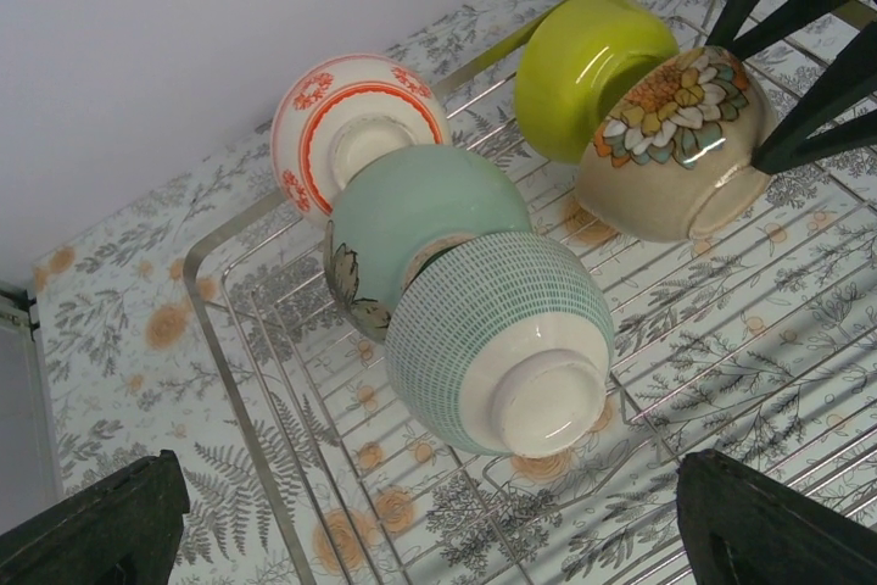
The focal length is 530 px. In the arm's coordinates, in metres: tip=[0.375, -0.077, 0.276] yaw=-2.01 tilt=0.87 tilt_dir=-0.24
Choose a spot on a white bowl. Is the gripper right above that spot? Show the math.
White bowl: pixel (359, 110)
Going straight down, the gripper lands at: (527, 511)
Error right in the image ≈ -0.060 m
Error up in the image ≈ 0.196 m
Image right, in the arm's axes = (cos(yaw), sin(yaw)) = (cos(-2.01), sin(-2.01)) = (-0.425, -0.905)
Image up, in the arm's axes = (-sin(yaw), cos(yaw)) = (0.905, -0.425)
Move = error right × image right + error up × image up = -0.060 × (-0.425, -0.905) + 0.196 × (0.905, -0.425) = (0.203, -0.029) m
Target = tip + move = (0.375, -0.077) + (0.203, -0.029) = (0.578, -0.106) m
Distance to move = √(0.203² + (-0.029)²) = 0.205 m
Lined up (within 0.02 m)? 0.205 ≥ 0.02, so no
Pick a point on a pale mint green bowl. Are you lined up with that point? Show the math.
Pale mint green bowl: pixel (431, 198)
Going straight down, the gripper lands at: (527, 511)
Error right in the image ≈ -0.023 m
Error up in the image ≈ 0.136 m
Image right, in the arm's axes = (cos(yaw), sin(yaw)) = (cos(-2.01), sin(-2.01)) = (-0.425, -0.905)
Image up, in the arm's axes = (-sin(yaw), cos(yaw)) = (0.905, -0.425)
Move = error right × image right + error up × image up = -0.023 × (-0.425, -0.905) + 0.136 × (0.905, -0.425) = (0.133, -0.037) m
Target = tip + move = (0.375, -0.077) + (0.133, -0.037) = (0.508, -0.114) m
Distance to move = √(0.133² + (-0.037)²) = 0.138 m
Lined up (within 0.02 m)? 0.138 ≥ 0.02, so no
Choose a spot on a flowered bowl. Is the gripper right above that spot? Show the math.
Flowered bowl: pixel (668, 182)
Going straight down, the gripper lands at: (527, 511)
Error right in the image ≈ 0.093 m
Error up in the image ≈ 0.153 m
Image right, in the arm's axes = (cos(yaw), sin(yaw)) = (cos(-2.01), sin(-2.01)) = (-0.425, -0.905)
Image up, in the arm's axes = (-sin(yaw), cos(yaw)) = (0.905, -0.425)
Move = error right × image right + error up × image up = 0.093 × (-0.425, -0.905) + 0.153 × (0.905, -0.425) = (0.099, -0.149) m
Target = tip + move = (0.375, -0.077) + (0.099, -0.149) = (0.474, -0.226) m
Distance to move = √(0.099² + (-0.149)²) = 0.179 m
Lined up (within 0.02 m)? 0.179 ≥ 0.02, so no
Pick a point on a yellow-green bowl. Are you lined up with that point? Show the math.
Yellow-green bowl: pixel (603, 42)
Going straight down, the gripper lands at: (527, 511)
Error right in the image ≈ 0.075 m
Error up in the image ≈ 0.253 m
Image right, in the arm's axes = (cos(yaw), sin(yaw)) = (cos(-2.01), sin(-2.01)) = (-0.425, -0.905)
Image up, in the arm's axes = (-sin(yaw), cos(yaw)) = (0.905, -0.425)
Move = error right × image right + error up × image up = 0.075 × (-0.425, -0.905) + 0.253 × (0.905, -0.425) = (0.197, -0.175) m
Target = tip + move = (0.375, -0.077) + (0.197, -0.175) = (0.572, -0.252) m
Distance to move = √(0.197² + (-0.175)²) = 0.264 m
Lined up (within 0.02 m)? 0.264 ≥ 0.02, so no
